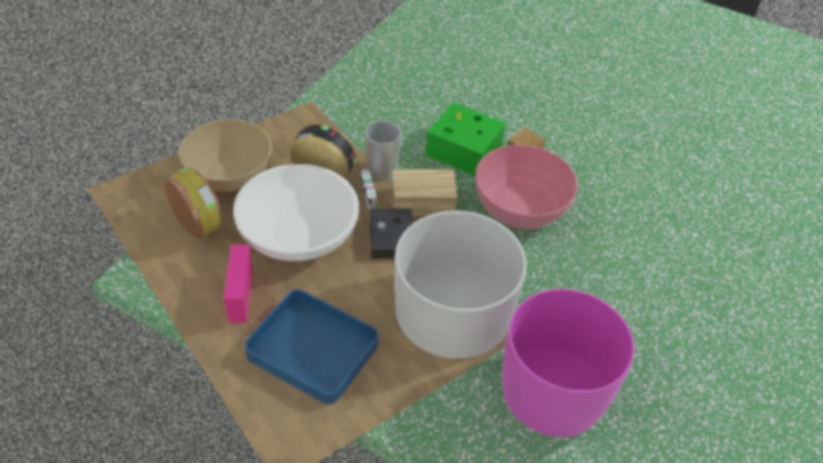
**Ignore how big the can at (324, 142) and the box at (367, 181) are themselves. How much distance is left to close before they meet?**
approximately 0.4 in

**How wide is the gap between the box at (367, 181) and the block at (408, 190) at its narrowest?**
approximately 0.9 in

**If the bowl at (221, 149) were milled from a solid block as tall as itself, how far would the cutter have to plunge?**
approximately 1.8 in

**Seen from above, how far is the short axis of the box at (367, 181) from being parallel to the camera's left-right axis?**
approximately 17°

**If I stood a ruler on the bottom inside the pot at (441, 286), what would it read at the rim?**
approximately 3.6 in

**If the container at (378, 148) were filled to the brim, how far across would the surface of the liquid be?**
approximately 1.7 in

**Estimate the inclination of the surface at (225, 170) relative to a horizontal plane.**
approximately 0°

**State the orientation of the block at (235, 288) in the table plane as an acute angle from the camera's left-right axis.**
approximately 88°

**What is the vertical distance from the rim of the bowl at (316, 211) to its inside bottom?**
approximately 1.8 in

